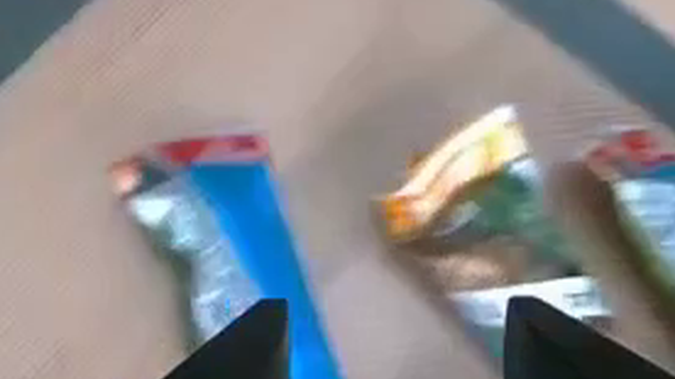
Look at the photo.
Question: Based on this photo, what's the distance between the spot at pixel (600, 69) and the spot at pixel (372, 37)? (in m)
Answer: Roughly 0.067 m.

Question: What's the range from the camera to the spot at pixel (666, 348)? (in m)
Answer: I'd say 0.206 m.

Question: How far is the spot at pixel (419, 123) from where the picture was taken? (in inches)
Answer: I'd say 8.6 in.

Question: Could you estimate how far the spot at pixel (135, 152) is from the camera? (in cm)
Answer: 20.6 cm.

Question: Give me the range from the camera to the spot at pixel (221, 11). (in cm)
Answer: Depth: 22.3 cm.

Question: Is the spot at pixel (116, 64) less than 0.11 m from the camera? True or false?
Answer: False.

